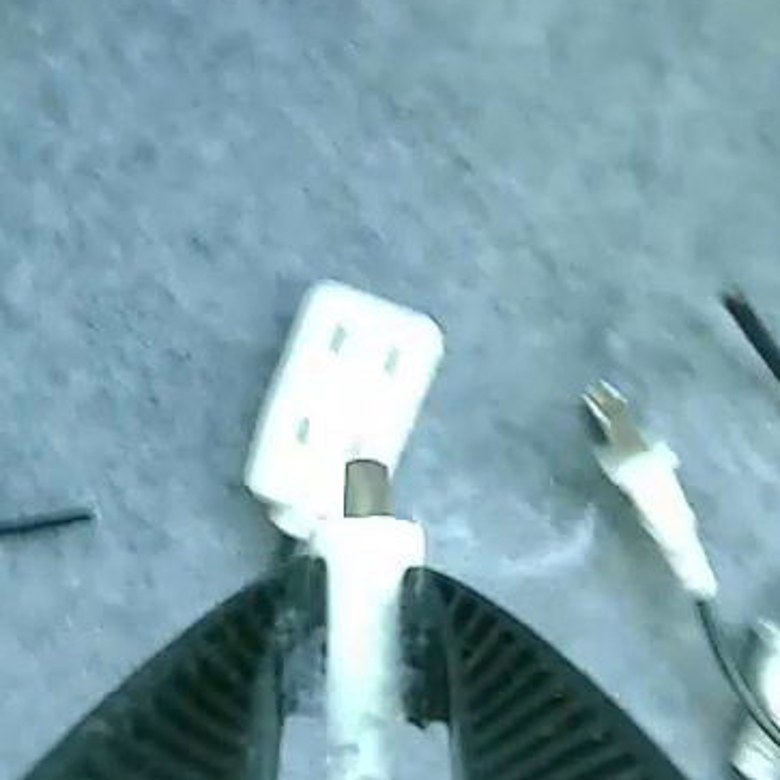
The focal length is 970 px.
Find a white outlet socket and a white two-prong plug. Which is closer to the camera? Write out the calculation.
White outlet socket: at (349, 396), depth: about 21.0 cm
White two-prong plug: at (357, 643), depth: about 12.5 cm
Depths: 12.5 < 21.0
Closer to the camera: white two-prong plug
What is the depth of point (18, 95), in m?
0.212
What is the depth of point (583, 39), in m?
0.213
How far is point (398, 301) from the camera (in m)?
0.222
